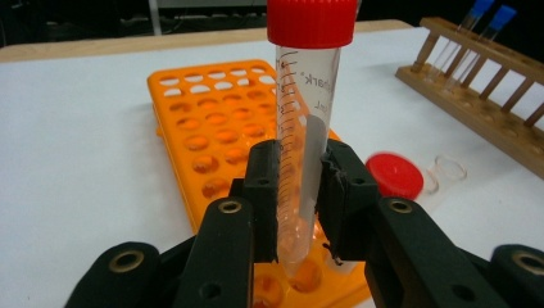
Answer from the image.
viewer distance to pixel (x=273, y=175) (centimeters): 8.2
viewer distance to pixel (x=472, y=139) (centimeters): 32.9
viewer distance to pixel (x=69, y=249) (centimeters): 18.1
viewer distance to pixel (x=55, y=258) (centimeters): 17.6
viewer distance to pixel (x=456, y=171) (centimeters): 13.3
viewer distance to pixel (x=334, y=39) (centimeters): 6.5
